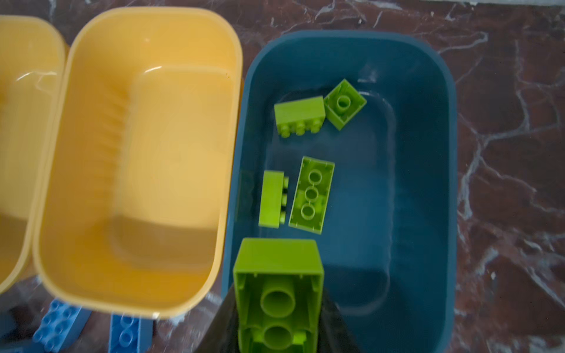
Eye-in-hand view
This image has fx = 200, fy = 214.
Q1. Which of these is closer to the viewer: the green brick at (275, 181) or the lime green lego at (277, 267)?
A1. That's the lime green lego.

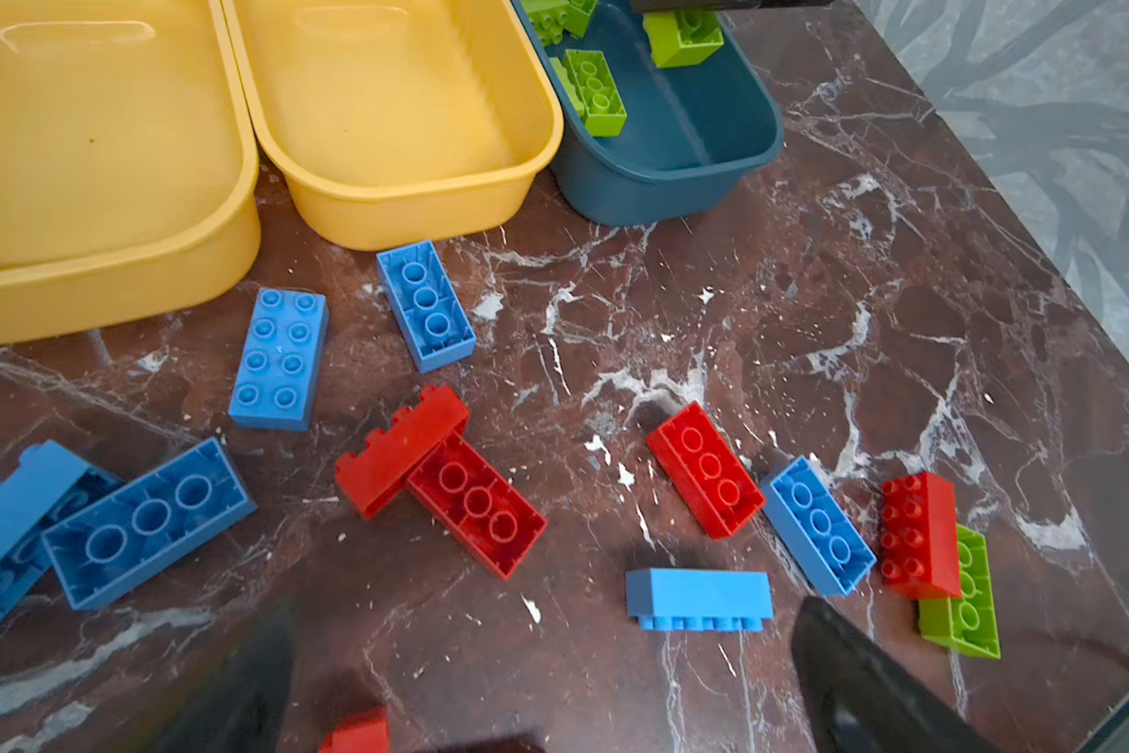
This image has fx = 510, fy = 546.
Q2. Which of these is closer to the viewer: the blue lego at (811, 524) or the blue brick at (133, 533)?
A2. That's the blue brick.

